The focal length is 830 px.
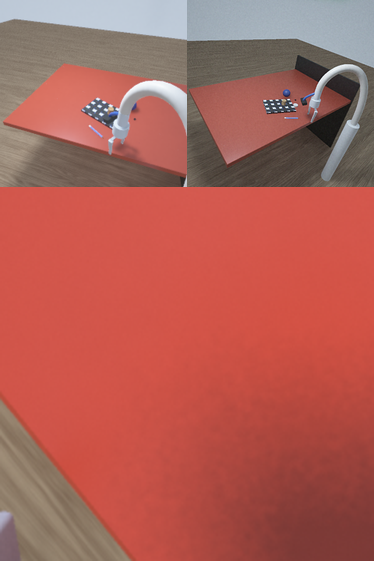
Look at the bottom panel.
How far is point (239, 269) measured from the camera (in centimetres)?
12.9

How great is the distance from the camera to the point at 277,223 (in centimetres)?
12.5

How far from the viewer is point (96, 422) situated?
14.1 centimetres

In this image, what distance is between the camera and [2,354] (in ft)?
0.460

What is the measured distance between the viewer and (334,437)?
0.440 ft
